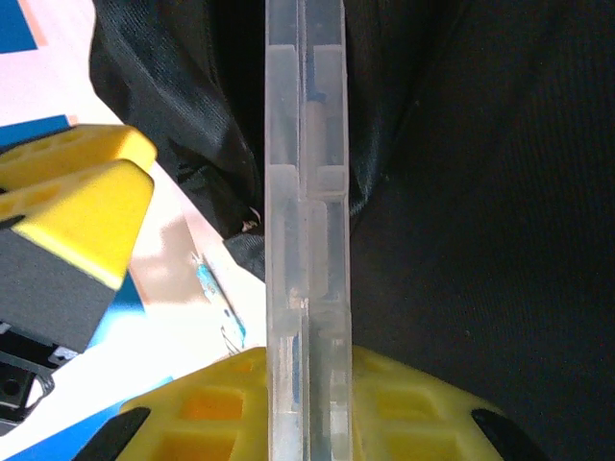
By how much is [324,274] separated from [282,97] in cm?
3.8

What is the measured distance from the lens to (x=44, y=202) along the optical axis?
11.5 centimetres

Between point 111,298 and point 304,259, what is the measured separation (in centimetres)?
8.5

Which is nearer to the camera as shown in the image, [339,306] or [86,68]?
[339,306]

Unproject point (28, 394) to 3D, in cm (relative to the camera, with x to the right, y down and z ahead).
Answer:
(-10.5, 6.3, 14.2)

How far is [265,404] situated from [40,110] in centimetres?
75.5

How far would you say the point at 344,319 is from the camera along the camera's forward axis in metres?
0.07

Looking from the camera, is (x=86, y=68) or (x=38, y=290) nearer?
(x=38, y=290)

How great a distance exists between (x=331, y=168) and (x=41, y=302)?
10.5 centimetres

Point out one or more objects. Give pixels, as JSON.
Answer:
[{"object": "clear plastic pencil case", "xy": [306, 192]}]

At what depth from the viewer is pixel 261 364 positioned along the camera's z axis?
7.8 centimetres

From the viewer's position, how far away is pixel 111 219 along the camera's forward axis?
0.12m

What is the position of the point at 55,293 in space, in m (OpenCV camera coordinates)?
(-0.080, 0.021, 0.119)

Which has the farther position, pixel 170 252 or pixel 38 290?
pixel 170 252

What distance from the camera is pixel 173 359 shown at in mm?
776

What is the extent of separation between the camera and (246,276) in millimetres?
476

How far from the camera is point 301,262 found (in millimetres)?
75

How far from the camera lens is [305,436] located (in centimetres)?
6.8
